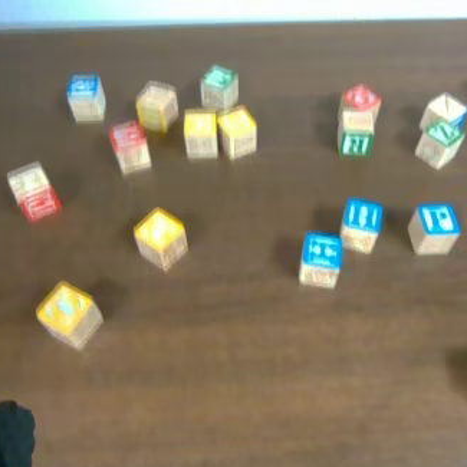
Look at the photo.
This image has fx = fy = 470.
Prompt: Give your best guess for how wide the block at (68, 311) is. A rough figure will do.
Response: roughly 4 cm

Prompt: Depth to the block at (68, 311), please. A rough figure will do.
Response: Maybe 34 cm.

